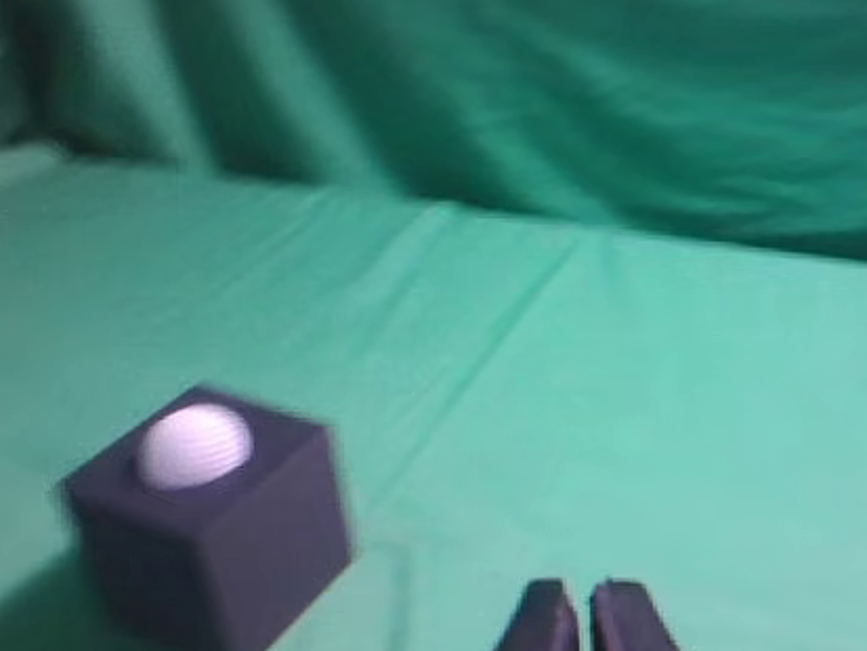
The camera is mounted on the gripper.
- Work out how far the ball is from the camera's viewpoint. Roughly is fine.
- 431 mm
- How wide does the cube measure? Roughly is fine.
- 126 mm
